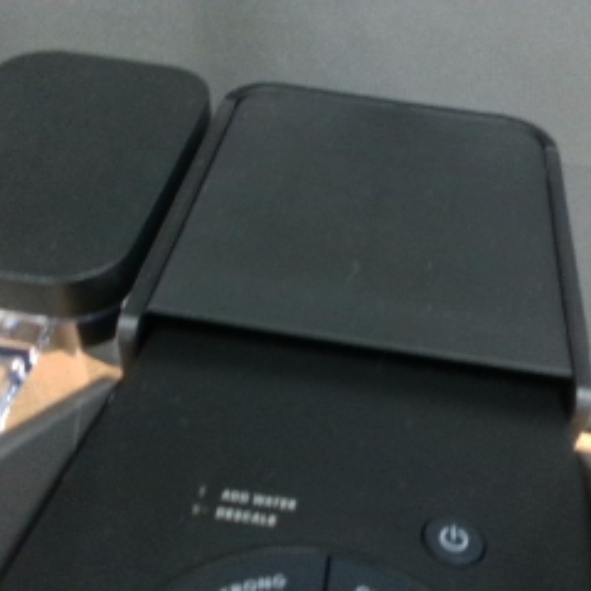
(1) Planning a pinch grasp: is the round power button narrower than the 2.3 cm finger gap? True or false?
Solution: True.
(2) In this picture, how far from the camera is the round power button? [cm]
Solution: It's about 15.2 cm away.
